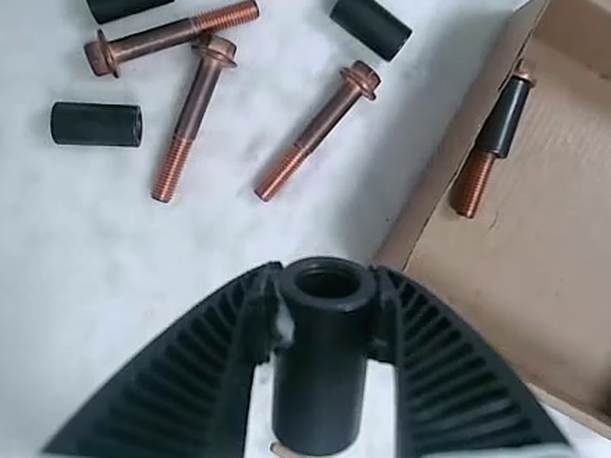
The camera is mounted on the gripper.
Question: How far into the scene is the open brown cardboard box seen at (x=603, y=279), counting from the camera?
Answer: 30.1 centimetres.

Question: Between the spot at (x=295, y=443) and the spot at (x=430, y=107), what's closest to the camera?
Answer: The spot at (x=295, y=443).

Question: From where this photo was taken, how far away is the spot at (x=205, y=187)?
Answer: 28.2 centimetres.

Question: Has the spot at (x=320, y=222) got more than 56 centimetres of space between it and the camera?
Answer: Nope.

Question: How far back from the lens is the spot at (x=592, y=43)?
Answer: 26.6 centimetres.

